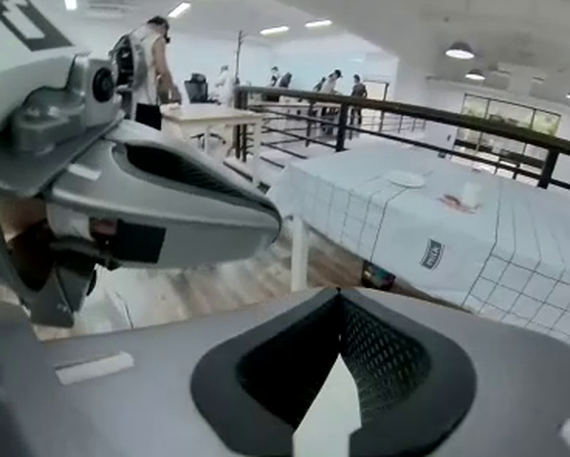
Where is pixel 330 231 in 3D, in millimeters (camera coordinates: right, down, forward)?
(150, 13, 780)

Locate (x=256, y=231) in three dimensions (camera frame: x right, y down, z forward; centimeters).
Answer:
(-1.4, 0.2, 11.7)

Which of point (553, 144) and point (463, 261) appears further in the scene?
point (553, 144)

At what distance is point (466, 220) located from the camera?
0.498m

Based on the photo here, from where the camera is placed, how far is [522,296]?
0.391m

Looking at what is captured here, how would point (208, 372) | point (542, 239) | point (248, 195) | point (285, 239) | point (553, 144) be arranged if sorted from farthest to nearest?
point (285, 239) → point (553, 144) → point (542, 239) → point (248, 195) → point (208, 372)

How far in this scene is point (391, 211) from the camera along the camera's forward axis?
0.586 metres

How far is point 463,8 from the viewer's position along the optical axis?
86.67 inches

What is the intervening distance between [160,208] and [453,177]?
100.9cm

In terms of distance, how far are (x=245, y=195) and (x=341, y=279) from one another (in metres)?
1.323

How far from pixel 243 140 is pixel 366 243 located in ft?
7.701

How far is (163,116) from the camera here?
6.161 ft

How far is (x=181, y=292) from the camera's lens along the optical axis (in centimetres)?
132.2

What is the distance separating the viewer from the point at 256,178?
2.342 meters

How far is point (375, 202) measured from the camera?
61.2 cm

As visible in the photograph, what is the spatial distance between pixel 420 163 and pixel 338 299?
1.048 m

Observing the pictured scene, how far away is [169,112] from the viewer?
1.927m

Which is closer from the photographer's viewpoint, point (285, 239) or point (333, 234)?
point (333, 234)

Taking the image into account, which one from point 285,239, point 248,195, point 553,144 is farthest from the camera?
point 285,239

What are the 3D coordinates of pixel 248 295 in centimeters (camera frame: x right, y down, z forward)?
(-19.2, 34.7, 127.2)

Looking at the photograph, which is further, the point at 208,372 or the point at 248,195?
the point at 248,195

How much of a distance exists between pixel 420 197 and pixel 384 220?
0.140 m

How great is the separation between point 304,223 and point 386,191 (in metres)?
0.366
